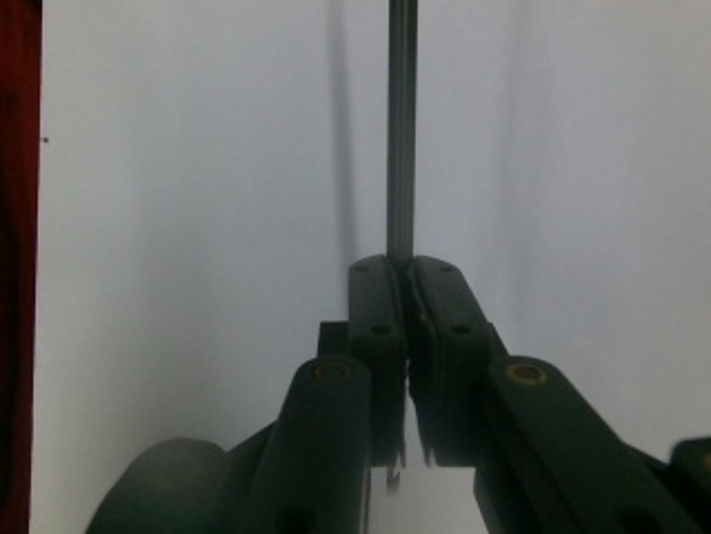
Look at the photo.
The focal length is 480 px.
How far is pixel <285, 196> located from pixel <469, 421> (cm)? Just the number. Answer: 10.6
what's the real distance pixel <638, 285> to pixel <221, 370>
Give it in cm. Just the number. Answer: 13.9
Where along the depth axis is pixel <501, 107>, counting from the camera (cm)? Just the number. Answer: 16.0
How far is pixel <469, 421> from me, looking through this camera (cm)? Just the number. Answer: 7.7
